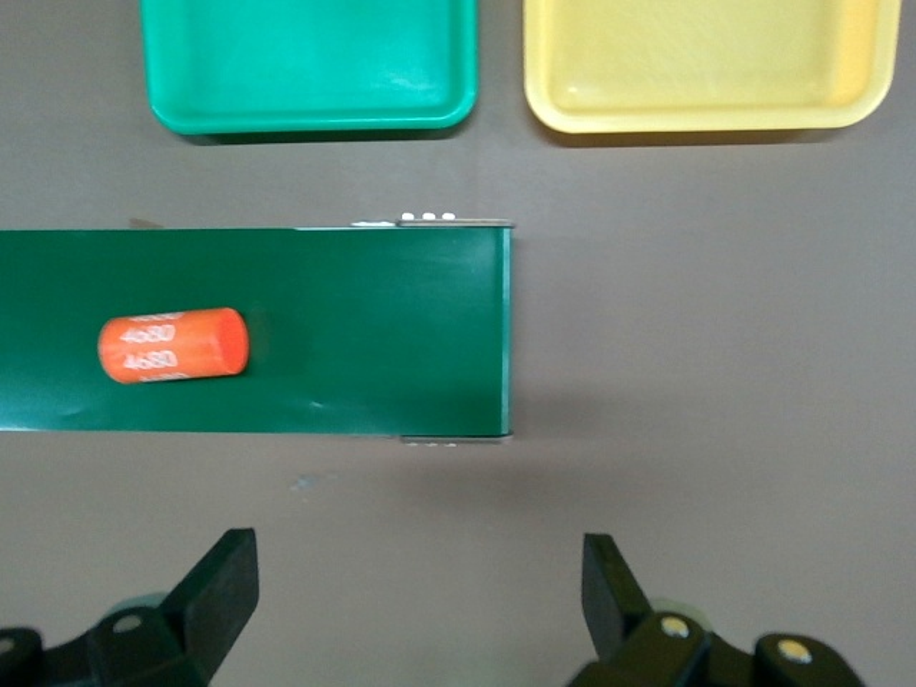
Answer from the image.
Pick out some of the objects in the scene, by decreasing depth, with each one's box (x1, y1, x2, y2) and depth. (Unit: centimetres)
green plastic tray: [140, 0, 477, 135], 44.0 cm
yellow plastic tray: [525, 0, 902, 133], 42.9 cm
green plastic tray: [0, 226, 511, 438], 39.6 cm
orange cylindrical bottle: [99, 308, 249, 384], 37.0 cm

